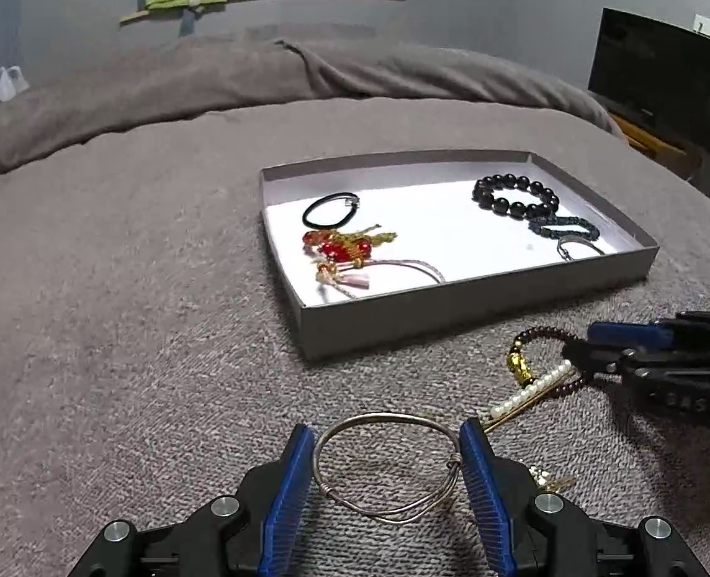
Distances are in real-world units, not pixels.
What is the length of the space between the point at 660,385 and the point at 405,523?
12.3 cm

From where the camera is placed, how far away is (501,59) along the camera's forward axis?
2.545ft

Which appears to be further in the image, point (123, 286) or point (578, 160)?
point (578, 160)

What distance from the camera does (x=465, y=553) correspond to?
0.11 m

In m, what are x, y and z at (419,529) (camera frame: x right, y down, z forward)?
(0.023, 0.090, 0.122)

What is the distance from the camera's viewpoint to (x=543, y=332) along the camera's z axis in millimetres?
208

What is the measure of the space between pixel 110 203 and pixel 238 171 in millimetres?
154

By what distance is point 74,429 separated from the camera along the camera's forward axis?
6.17 inches

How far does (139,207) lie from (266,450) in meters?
0.31

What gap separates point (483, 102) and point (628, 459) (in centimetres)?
77.7

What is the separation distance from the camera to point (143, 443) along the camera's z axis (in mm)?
153

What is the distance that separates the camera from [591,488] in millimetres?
128

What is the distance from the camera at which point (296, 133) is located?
0.50 meters

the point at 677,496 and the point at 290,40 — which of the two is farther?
the point at 290,40

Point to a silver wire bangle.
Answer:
(388, 468)

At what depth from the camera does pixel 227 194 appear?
14.15 inches

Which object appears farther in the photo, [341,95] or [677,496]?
[341,95]

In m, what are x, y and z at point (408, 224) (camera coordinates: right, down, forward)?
(0.043, -0.052, 0.305)
